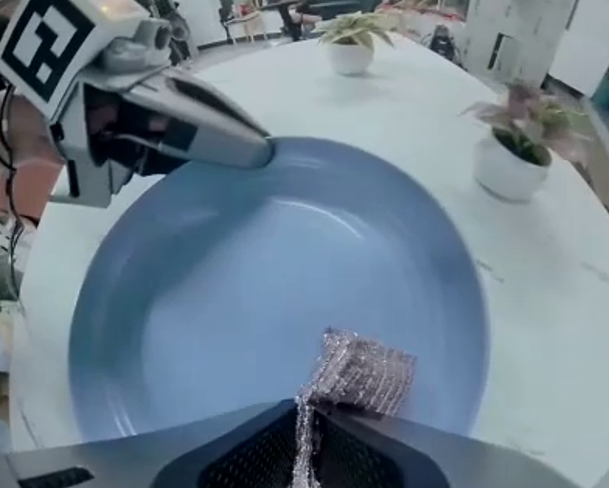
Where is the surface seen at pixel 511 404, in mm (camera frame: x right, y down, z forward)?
(124, 88, 90)

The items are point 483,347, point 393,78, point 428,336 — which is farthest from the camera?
point 393,78

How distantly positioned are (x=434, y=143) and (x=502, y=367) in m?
0.194

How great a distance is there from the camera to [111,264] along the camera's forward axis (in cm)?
14.9

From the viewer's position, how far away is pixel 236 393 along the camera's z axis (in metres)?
0.118

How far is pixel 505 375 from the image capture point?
100 millimetres

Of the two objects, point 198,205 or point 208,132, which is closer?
point 208,132

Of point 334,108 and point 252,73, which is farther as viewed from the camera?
point 252,73

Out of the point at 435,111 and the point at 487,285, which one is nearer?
the point at 487,285

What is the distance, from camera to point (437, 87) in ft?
0.855

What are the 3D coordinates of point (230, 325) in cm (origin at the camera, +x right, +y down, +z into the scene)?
(-4.8, 5.1, 14.0)

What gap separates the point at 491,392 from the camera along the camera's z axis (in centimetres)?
9.7

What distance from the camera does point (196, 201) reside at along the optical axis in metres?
0.182

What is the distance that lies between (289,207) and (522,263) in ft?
0.582

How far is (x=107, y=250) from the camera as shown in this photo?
150 mm

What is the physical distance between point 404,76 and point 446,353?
0.342 m

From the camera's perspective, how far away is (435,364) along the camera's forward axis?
104 millimetres

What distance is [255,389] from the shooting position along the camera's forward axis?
0.387 feet

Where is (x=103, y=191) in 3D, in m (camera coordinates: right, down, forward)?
(-0.155, -0.047, 0.152)

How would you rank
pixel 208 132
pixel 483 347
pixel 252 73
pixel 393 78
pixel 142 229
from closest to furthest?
pixel 483 347, pixel 208 132, pixel 142 229, pixel 393 78, pixel 252 73

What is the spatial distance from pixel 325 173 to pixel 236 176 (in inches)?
2.71

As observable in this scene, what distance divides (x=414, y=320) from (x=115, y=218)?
296 mm

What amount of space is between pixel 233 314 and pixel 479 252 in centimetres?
17.3
